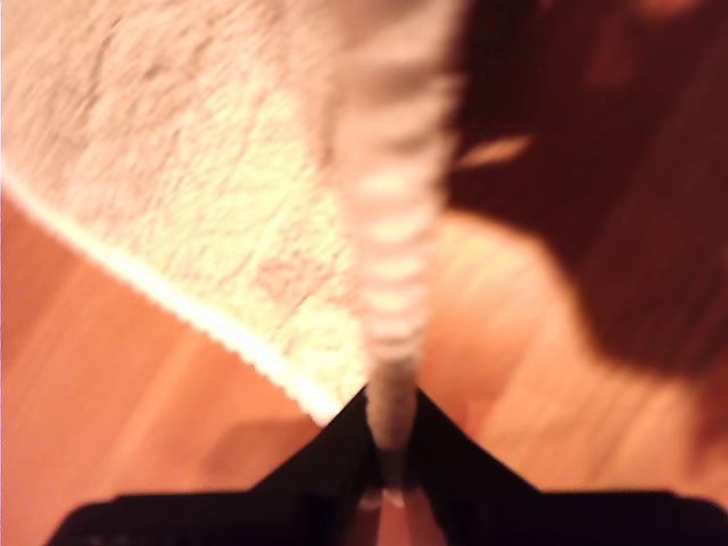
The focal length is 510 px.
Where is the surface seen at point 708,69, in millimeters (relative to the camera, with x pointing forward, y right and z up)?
(144, 93, 60)

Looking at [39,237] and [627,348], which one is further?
[39,237]

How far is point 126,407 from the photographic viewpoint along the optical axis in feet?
0.607

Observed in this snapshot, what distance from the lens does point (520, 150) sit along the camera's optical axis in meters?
0.155

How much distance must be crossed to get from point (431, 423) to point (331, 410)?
6.4 cm

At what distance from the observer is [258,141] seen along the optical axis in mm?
169

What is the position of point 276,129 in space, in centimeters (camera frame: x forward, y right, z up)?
(16.8, -3.3, 5.0)

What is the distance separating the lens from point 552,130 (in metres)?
0.153

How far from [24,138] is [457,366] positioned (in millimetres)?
178

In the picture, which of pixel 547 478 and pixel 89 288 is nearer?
pixel 547 478

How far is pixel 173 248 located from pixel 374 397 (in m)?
0.099

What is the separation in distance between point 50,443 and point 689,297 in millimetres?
221

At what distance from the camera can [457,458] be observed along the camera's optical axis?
88 mm

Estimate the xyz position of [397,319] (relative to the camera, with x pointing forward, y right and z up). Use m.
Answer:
(0.155, 0.006, -0.011)

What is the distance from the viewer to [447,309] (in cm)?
15.8

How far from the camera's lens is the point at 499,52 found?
15.5 cm

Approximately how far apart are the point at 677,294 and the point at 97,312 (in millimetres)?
191

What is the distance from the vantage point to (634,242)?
14.7 cm

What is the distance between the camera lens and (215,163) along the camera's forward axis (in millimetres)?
173

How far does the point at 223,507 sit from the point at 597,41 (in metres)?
0.158
